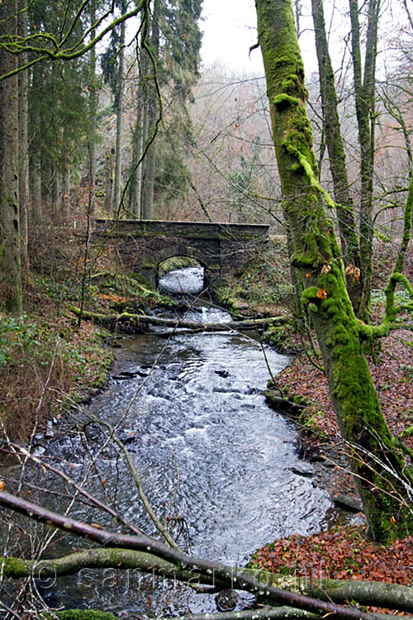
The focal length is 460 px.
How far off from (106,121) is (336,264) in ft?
104

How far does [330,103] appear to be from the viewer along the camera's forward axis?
8.69m

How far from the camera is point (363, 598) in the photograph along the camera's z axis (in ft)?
7.24

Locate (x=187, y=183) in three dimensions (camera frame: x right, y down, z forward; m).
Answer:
(-1.01, -6.58, 23.83)

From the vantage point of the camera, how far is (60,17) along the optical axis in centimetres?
1270

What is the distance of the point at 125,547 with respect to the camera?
49.6 inches

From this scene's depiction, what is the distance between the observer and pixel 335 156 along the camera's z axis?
9000 millimetres

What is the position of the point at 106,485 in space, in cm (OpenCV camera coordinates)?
(-133, 235, 615)

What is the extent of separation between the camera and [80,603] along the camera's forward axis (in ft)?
13.5

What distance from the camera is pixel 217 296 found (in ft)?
70.9

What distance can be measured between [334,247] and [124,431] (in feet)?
17.5

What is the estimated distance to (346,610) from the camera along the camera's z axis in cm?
136

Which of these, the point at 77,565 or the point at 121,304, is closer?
the point at 77,565

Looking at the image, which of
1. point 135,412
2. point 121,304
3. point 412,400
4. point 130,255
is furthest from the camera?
point 130,255

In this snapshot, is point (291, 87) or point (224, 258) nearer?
point (291, 87)

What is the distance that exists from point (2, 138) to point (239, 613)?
9.08 metres

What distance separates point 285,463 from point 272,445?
0.63 meters

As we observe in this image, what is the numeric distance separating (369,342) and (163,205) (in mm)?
22201

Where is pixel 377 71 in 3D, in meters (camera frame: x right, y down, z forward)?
(3.54, -4.94, 9.53)

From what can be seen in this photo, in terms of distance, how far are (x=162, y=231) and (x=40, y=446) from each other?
14.6 meters

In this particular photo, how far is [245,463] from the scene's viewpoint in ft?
23.3

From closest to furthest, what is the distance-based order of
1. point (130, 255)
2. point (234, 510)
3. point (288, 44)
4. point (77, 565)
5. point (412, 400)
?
1. point (77, 565)
2. point (288, 44)
3. point (234, 510)
4. point (412, 400)
5. point (130, 255)

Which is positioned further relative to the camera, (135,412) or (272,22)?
(135,412)
